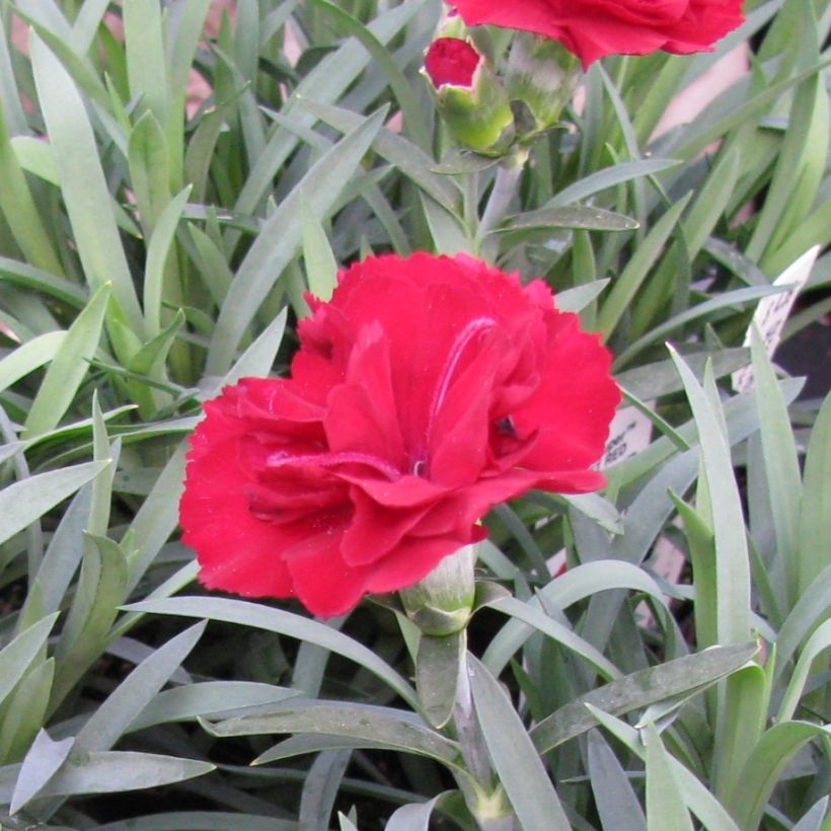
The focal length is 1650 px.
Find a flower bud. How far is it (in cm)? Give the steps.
Location: (469, 95)
Opposite edges: (437, 38), (501, 153)
Size in the image = √((501 - 437)² + (153 - 38)²) = 132 px
True size ≈ 1.9 cm
Depth = focal length · true size / size in the image = 1650 · 1.9 / 132 = 23.8 cm
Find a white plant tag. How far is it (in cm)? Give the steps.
Location: (775, 312)
Opposite edges: (736, 390), (815, 245)
Size in the image = √((815 - 736)² + (390 - 245)²) = 165 px
True size ≈ 2.8 cm
Depth = focal length · true size / size in the image = 1650 · 2.8 / 165 = 28.0 cm
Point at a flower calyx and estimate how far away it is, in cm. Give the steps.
Location: (541, 78)
Opposite edges: (536, 35), (547, 129)
Size in the image = √((547 - 536)² + (129 - 35)²) = 95 px
True size ≈ 1.4 cm
Depth = focal length · true size / size in the image = 1650 · 1.4 / 95 = 24.3 cm
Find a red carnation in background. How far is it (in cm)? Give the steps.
Location: (394, 433)
Opposite edges: (197, 548), (577, 323)
Size in the image = √((577 - 197)² + (548 - 323)²) = 442 px
True size ≈ 4.7 cm
Depth = focal length · true size / size in the image = 1650 · 4.7 / 442 = 17.5 cm
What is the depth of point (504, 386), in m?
0.174
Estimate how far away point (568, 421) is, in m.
0.179
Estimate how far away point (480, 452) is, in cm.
17.1
